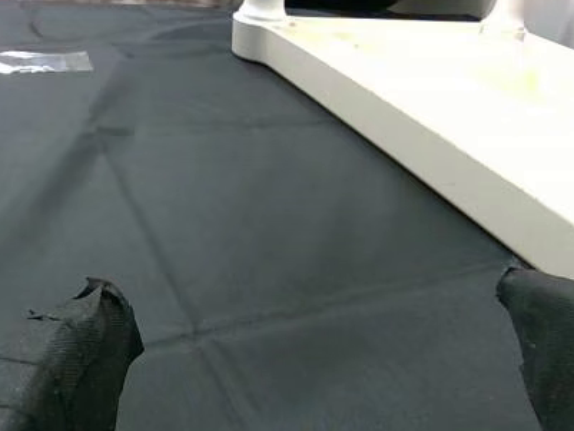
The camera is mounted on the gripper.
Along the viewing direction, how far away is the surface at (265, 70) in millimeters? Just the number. 551
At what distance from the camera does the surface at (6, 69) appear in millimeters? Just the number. 446
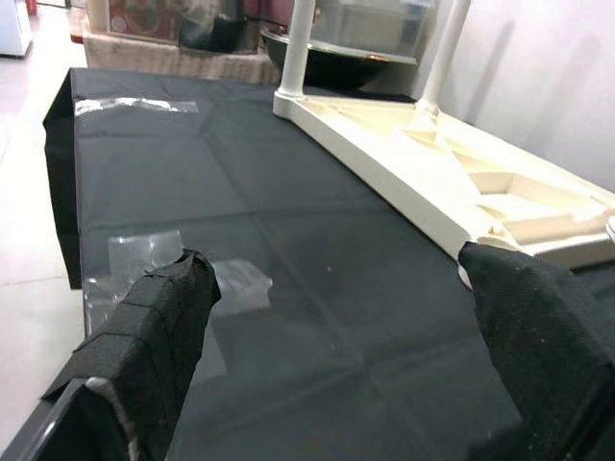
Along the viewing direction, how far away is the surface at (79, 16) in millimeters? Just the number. 1164
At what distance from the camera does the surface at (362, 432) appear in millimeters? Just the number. 208
